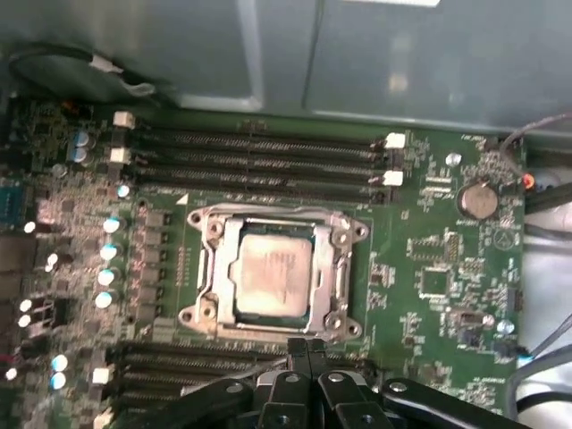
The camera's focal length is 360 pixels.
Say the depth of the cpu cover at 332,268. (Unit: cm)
Its depth is about 19.6 cm.
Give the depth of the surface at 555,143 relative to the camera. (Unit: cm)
Roughly 21.1 cm from the viewpoint.
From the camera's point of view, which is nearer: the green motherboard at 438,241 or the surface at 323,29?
That's the surface at 323,29.
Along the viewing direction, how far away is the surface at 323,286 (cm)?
I'd estimate 19.4 cm.
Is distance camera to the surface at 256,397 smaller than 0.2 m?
yes
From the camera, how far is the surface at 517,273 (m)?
Depth: 0.204 m.
